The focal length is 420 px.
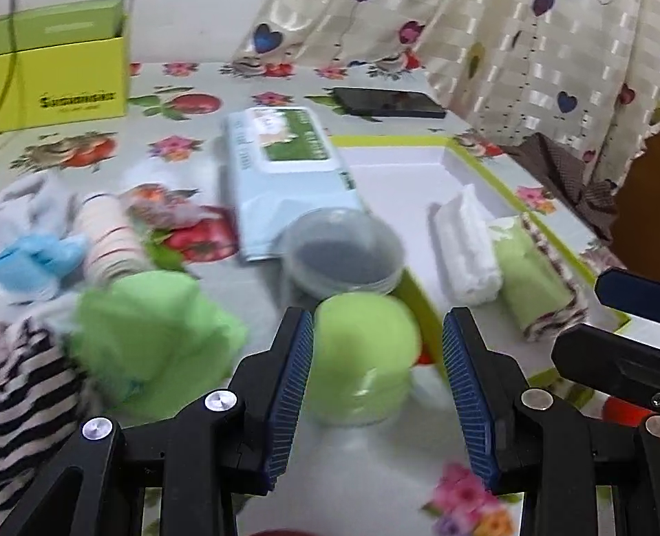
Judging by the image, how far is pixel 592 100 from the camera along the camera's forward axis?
730 millimetres

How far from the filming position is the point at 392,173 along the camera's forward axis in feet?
1.390

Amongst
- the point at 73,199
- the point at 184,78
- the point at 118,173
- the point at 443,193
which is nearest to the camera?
the point at 73,199

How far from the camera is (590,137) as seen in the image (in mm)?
797

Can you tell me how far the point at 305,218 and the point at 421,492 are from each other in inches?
6.69

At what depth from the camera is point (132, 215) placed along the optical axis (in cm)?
27.4

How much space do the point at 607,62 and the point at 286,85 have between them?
2.156 feet

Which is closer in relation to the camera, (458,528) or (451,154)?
(458,528)

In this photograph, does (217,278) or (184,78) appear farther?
(184,78)

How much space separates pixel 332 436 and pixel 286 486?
0.039 meters

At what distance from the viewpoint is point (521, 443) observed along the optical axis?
7.1cm

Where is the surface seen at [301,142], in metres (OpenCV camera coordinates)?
(-0.022, -0.094, 0.309)

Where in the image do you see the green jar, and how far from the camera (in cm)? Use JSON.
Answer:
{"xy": [363, 356], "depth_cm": 18.7}

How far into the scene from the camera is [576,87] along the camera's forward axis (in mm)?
728

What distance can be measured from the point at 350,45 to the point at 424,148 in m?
0.297

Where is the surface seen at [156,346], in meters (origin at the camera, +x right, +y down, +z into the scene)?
(-0.093, 0.044, 0.212)

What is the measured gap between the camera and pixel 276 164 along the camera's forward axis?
11.26 inches

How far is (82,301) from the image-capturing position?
17.9cm
